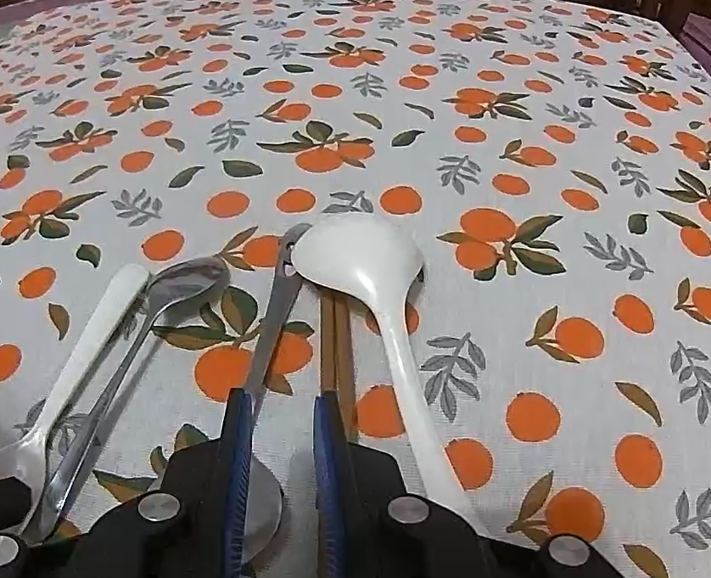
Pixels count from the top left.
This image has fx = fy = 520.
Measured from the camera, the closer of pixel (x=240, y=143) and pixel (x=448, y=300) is pixel (x=448, y=300).
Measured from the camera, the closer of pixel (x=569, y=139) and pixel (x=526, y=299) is pixel (x=526, y=299).
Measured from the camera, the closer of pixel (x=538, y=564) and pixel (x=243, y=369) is pixel (x=538, y=564).
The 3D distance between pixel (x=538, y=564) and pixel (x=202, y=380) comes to 15cm.
